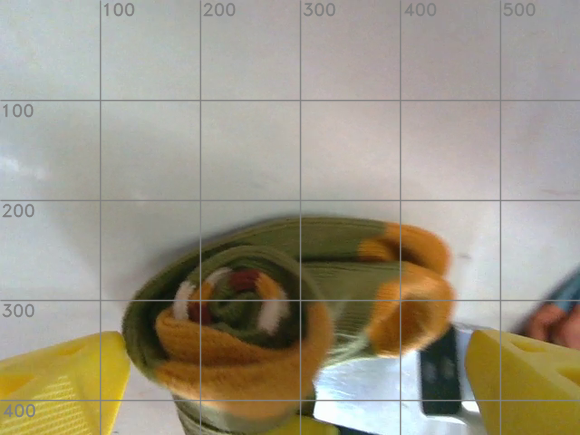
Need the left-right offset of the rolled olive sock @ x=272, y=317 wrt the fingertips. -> Just about 0.7 cm to the left.
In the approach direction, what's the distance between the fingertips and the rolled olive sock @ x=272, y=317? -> Looks like 1.8 cm.
